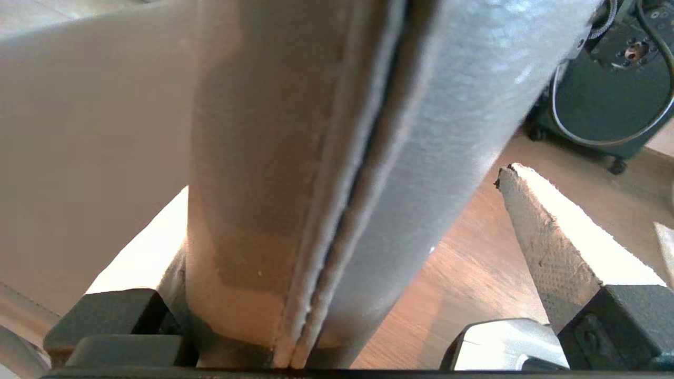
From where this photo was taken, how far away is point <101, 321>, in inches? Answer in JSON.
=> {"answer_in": 2.9}
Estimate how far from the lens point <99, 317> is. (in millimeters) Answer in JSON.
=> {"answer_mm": 75}
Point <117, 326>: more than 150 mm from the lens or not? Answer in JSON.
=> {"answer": false}
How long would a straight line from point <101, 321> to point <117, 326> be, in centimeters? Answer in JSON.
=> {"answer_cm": 0.4}
